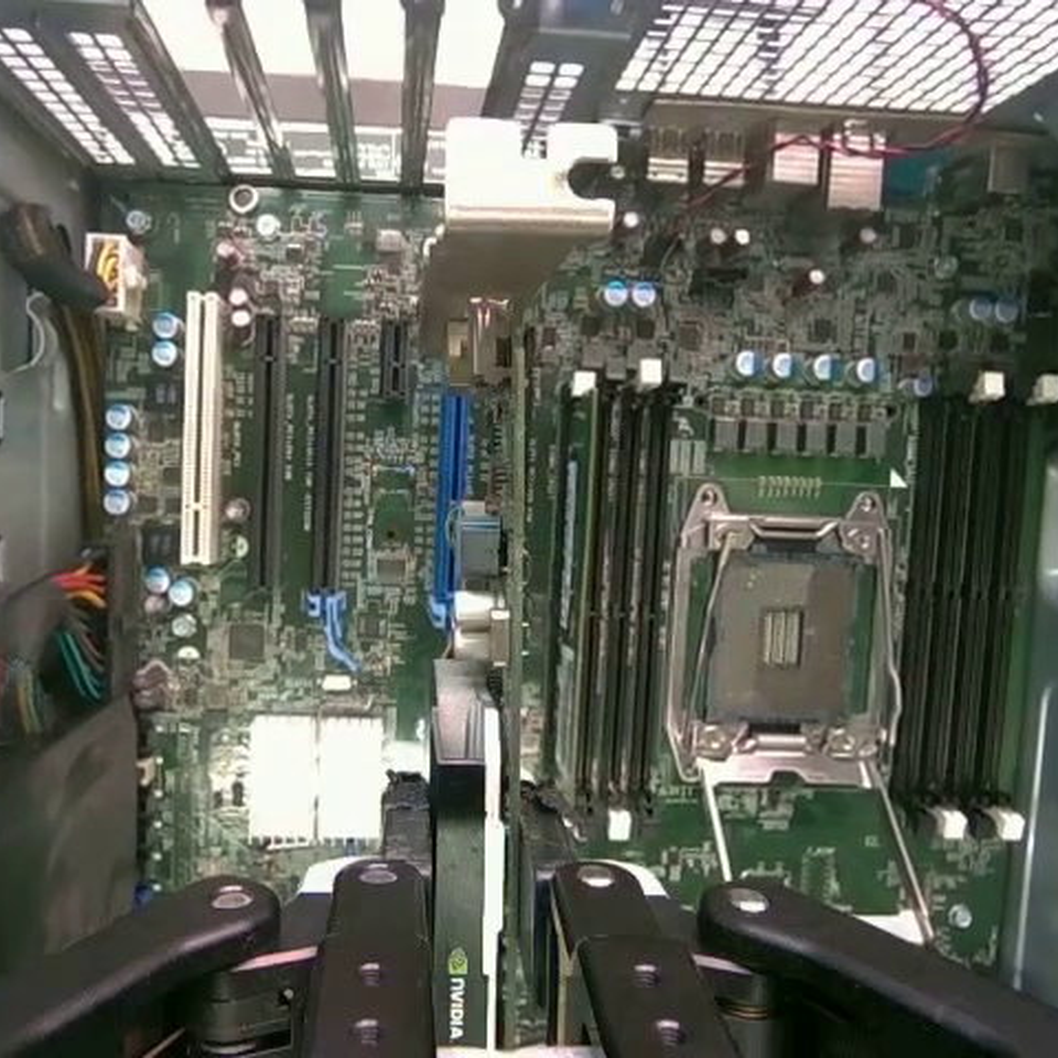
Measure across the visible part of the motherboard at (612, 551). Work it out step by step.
Physical size ≈ 30.6 cm
Edges: (132, 534), (1027, 566)
Size in pixels = √((1027 - 132)² + (566 - 534)²) = 896 px
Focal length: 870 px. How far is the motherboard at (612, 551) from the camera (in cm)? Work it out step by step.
Distance from the camera = focal length · physical size / size in pixels = 870 · 30.6 / 896 = 29.7 cm
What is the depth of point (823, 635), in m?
0.298
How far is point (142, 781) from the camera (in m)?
0.287
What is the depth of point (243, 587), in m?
0.290
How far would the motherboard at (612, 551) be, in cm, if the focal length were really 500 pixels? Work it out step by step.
Distance from the camera = focal length · physical size / size in pixels = 500 · 30.6 / 896 = 17.1 cm
